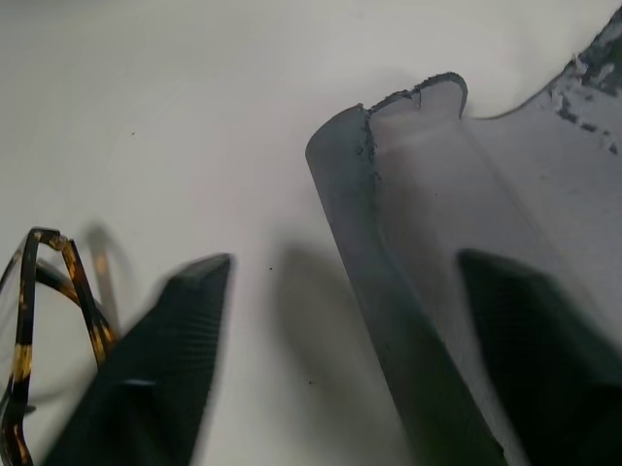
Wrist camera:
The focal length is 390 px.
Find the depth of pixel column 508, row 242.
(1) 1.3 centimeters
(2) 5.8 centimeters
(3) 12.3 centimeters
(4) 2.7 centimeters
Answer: 3
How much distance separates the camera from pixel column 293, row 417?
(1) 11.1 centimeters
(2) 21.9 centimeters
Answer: 1
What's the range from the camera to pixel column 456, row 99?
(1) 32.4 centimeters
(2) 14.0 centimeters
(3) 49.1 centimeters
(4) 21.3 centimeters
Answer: 2
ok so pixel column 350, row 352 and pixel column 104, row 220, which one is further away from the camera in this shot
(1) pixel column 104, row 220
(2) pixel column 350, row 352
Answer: 1
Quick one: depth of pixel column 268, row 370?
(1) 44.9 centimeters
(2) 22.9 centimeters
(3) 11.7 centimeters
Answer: 3
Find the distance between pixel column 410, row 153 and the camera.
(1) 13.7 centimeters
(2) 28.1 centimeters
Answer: 1
